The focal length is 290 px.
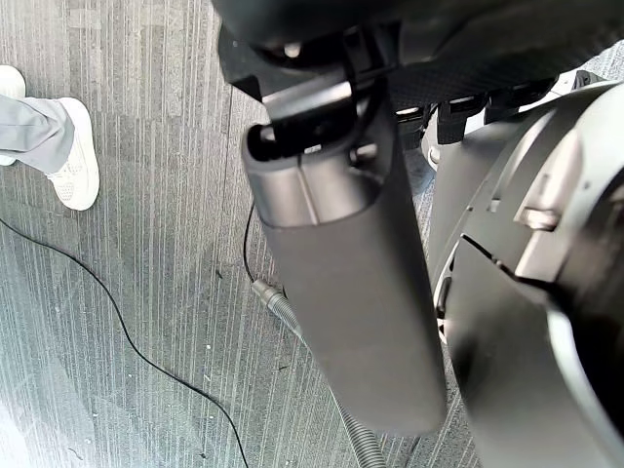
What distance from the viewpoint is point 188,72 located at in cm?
63.2

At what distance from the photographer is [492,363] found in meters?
0.06

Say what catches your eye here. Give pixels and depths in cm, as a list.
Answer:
- carpeted floor (145, 253): 72.7 cm

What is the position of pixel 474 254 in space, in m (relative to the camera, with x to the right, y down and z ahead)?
(0.041, 0.004, 0.077)

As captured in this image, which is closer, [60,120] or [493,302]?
[493,302]

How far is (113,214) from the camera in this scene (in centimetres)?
71.7

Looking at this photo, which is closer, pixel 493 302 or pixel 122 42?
pixel 493 302

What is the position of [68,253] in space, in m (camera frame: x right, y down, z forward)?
(-0.648, 0.038, 0.759)

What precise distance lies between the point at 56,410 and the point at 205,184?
0.88 m

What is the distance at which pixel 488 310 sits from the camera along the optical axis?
6.6cm

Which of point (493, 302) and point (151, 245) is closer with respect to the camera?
point (493, 302)

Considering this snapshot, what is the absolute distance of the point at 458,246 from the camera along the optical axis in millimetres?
89

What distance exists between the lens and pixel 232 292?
0.71 m

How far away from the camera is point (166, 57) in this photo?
633 millimetres

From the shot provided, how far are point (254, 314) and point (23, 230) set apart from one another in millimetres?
657

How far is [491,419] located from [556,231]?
0.04 meters

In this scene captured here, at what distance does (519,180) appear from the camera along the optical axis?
0.07 metres

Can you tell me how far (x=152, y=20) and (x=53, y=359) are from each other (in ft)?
3.09
